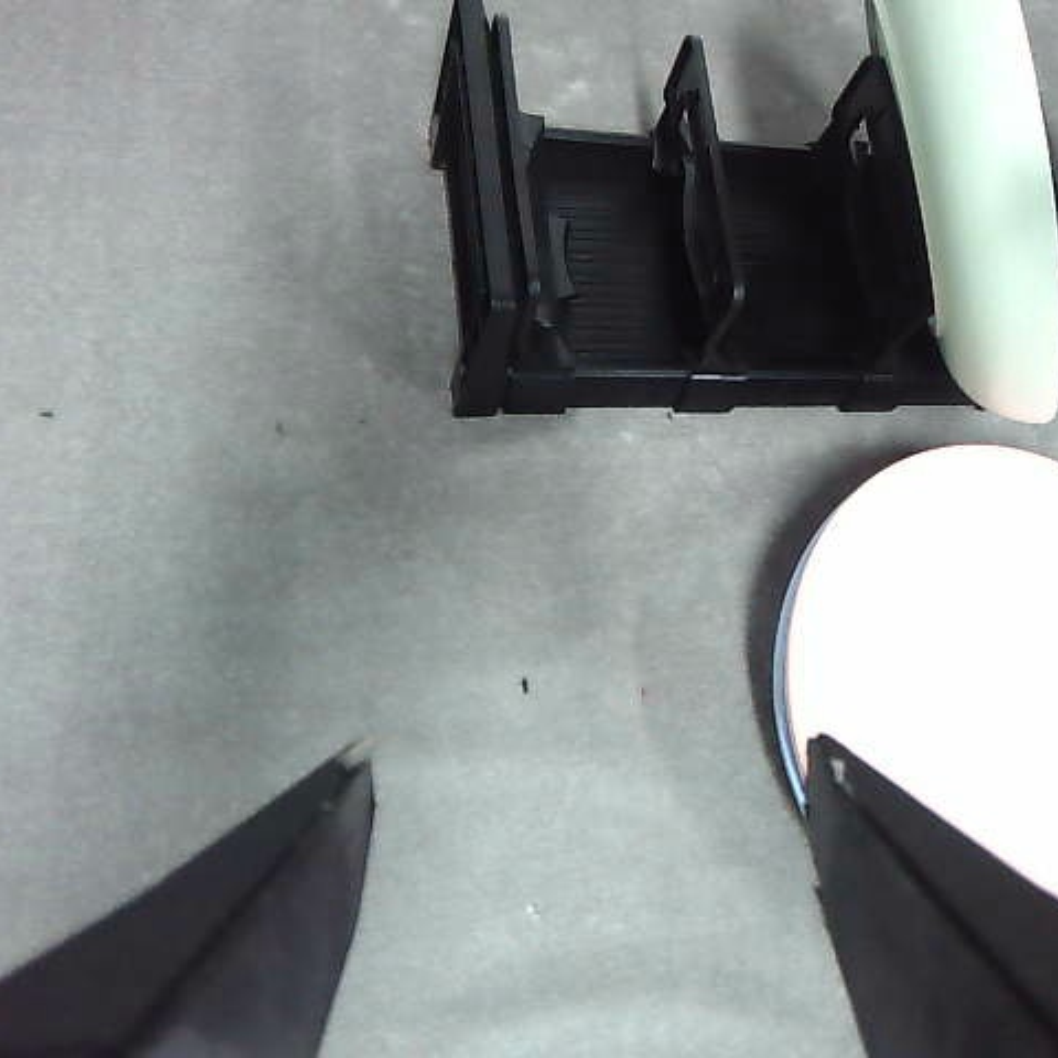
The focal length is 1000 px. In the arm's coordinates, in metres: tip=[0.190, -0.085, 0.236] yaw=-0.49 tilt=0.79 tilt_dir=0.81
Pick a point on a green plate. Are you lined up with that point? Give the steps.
Green plate: at (984, 197)
Going straight down, the gripper lands at: (422, 879)
Error right in the picture ≈ 0.129 m
Error up in the picture ≈ 0.172 m
Picture right, in the arm's axes = (cos(yaw), sin(yaw)) = (cos(-0.49), sin(-0.49)) = (0.882, -0.471)
Picture up, in the arm's axes = (-sin(yaw), cos(yaw)) = (0.471, 0.882)
Move = error right × picture right + error up × picture up = 0.129 × (0.882, -0.471) + 0.172 × (0.471, 0.882) = (0.195, 0.091) m
Target = tip + move = (0.190, -0.085) + (0.195, 0.091) = (0.385, 0.006) m
Distance to move = √(0.195² + 0.091²) = 0.215 m
Lined up (within 0.02 m)? 0.215 ≥ 0.02, so no
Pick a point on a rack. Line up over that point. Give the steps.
Rack: at (598, 241)
Going straight down, the gripper lands at: (422, 879)
Error right in the picture ≈ 0.053 m
Error up in the picture ≈ 0.240 m
Picture right, in the arm's axes = (cos(yaw), sin(yaw)) = (cos(-0.49), sin(-0.49)) = (0.882, -0.471)
Picture up, in the arm's axes = (-sin(yaw), cos(yaw)) = (0.471, 0.882)
Move = error right × picture right + error up × picture up = 0.053 × (0.882, -0.471) + 0.240 × (0.471, 0.882) = (0.160, 0.187) m
Target = tip + move = (0.190, -0.085) + (0.160, 0.187) = (0.350, 0.102) m
Distance to move = √(0.160² + 0.187²) = 0.246 m
Lined up before the move (within 0.02 m)? 0.246 ≥ 0.02, so no
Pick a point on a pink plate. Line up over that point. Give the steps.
Pink plate: at (1028, 660)
Going straight down, the gripper lands at: (422, 879)
Error right in the picture ≈ 0.235 m
Error up in the picture ≈ 0.086 m
Picture right, in the arm's axes = (cos(yaw), sin(yaw)) = (cos(-0.49), sin(-0.49)) = (0.882, -0.471)
Picture up, in the arm's axes = (-sin(yaw), cos(yaw)) = (0.471, 0.882)
Move = error right × picture right + error up × picture up = 0.235 × (0.882, -0.471) + 0.086 × (0.471, 0.882) = (0.248, -0.035) m
Target = tip + move = (0.190, -0.085) + (0.248, -0.035) = (0.438, -0.120) m
Distance to move = √(0.248² + (-0.035)²) = 0.250 m
Lined up before the move (within 0.02 m)? 0.250 ≥ 0.02, so no
